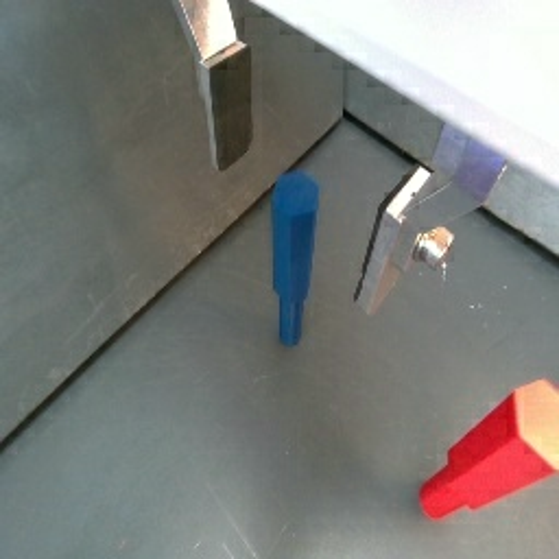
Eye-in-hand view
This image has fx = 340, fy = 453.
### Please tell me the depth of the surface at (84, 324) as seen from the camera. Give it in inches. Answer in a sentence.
The surface at (84, 324) sits 8.6 in from the camera.

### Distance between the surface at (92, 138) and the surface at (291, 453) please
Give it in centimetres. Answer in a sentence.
The straight-line distance between the surface at (92, 138) and the surface at (291, 453) is 19.2 cm.

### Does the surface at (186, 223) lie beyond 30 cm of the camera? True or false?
false

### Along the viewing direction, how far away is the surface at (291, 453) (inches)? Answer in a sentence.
The estimated depth of the surface at (291, 453) from the camera is 7.9 in.

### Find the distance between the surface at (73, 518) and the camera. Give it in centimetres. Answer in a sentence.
The estimated depth of the surface at (73, 518) from the camera is 18.7 cm.

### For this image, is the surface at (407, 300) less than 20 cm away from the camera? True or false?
false

